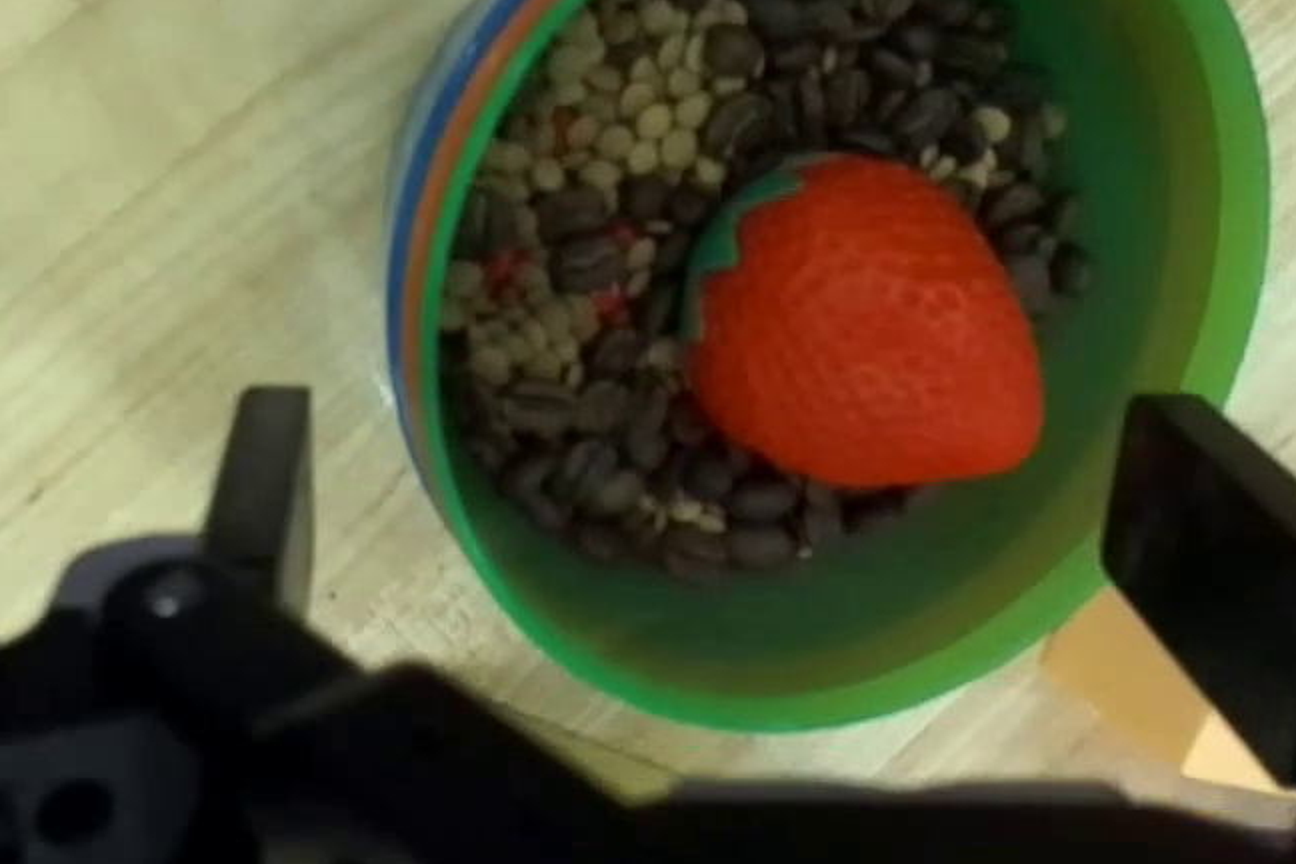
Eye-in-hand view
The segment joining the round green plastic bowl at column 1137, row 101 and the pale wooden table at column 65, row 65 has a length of 0.156 m.
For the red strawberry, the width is 0.045 m.
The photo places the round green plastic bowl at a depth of 0.215 m.
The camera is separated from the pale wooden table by 0.209 m.
